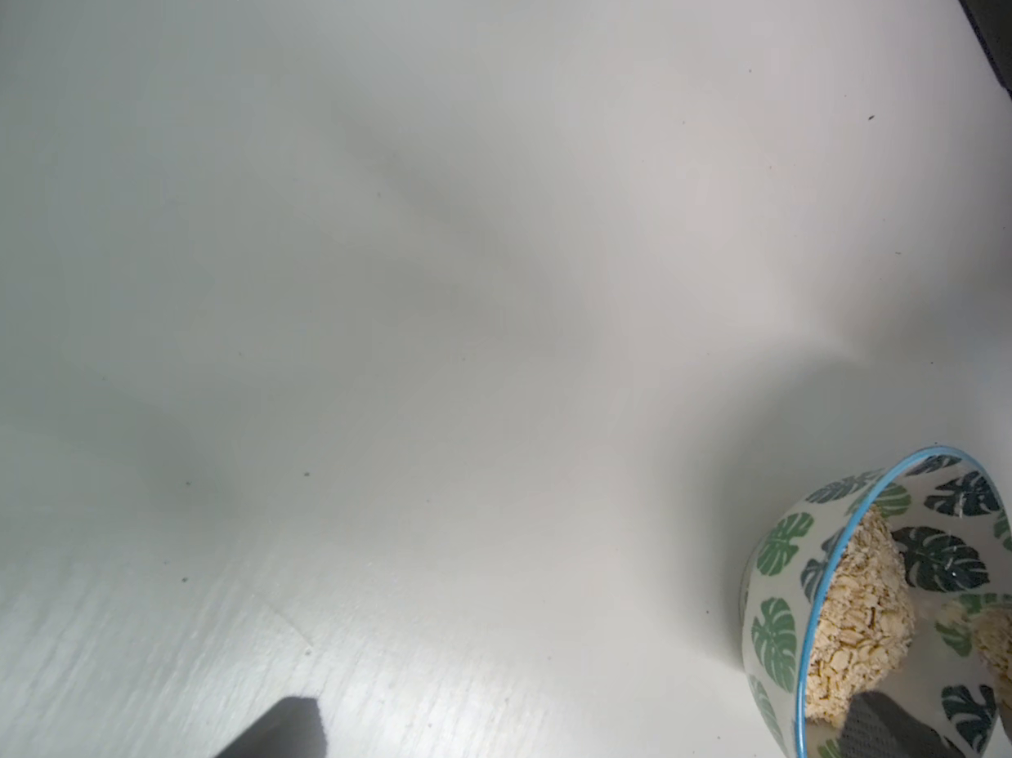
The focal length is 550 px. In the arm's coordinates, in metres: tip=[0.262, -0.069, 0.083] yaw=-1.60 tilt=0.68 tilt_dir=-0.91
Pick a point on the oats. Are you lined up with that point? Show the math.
Oats: at (862, 621)
Where the gripper would land if lowered straight down: (450, 584)
Offset right in the picture ≈ 0.156 m
Offset up in the picture ≈ -0.036 m
Picture right, in the arm's axes = (cos(yaw), sin(yaw)) = (cos(-1.60), sin(-1.60)) = (-0.029, -1.000)
Picture up, in the arm's axes = (-sin(yaw), cos(yaw)) = (1.000, -0.029)
Move = offset right × picture right + offset up × picture up = 0.156 × (-0.029, -1.000) + (-0.036) × (1.000, -0.029) = (-0.041, -0.155) m
Goal = tip + move = (0.262, -0.069) + (-0.041, -0.155) = (0.221, -0.224) m
Length of the move = √((-0.041)² + (-0.155)²) = 0.160 m
Lined up (within 0.02 m)? 0.160 ≥ 0.02, so no
